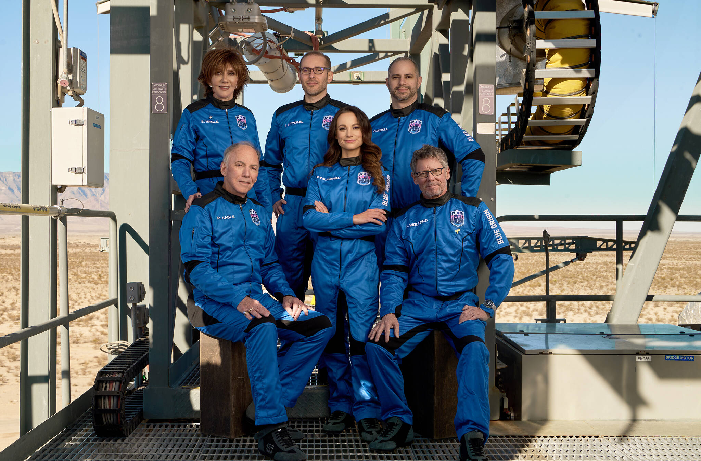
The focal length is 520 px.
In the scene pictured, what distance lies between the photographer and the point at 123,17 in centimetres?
489

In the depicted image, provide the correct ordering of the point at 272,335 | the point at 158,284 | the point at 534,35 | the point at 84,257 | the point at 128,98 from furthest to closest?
1. the point at 84,257
2. the point at 128,98
3. the point at 534,35
4. the point at 158,284
5. the point at 272,335

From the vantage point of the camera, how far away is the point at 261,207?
10.5ft

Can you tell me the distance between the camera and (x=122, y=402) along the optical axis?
301 cm

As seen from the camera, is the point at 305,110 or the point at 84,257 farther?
the point at 84,257

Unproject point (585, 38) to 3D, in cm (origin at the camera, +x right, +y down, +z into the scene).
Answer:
(190, -156, 421)

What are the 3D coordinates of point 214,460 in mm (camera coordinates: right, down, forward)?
(-715, 1208, 2742)

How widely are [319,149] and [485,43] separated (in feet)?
4.28

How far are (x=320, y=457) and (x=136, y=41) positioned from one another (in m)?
4.12

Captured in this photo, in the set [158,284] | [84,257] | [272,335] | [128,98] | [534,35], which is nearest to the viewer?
[272,335]

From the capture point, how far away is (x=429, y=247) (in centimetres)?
311

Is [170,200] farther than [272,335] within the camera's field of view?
Yes

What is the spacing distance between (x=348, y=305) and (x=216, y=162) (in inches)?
50.1

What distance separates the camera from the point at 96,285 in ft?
95.4

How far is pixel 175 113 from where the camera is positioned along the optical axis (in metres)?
3.87

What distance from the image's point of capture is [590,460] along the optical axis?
2822mm

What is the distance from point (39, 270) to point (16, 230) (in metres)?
90.5

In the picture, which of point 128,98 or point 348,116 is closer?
point 348,116

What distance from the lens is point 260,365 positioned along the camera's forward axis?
278 centimetres

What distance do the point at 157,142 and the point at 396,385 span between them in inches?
81.9

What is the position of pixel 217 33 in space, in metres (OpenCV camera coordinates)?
(-1.27, -1.88, 4.97)

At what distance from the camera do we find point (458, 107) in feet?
14.5

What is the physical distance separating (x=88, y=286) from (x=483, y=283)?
29.4m
